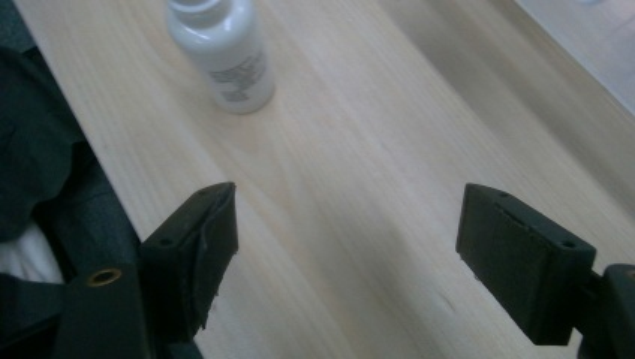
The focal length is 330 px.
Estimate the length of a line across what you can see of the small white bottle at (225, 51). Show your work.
Actual size: about 2.6 cm
Endpoints: (193, 60), (262, 41)
Size in the image = sqrt((262 - 193)^2 + (60 - 41)^2) = 72 px
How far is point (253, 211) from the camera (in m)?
0.143
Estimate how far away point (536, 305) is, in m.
0.068
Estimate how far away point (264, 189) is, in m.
0.145
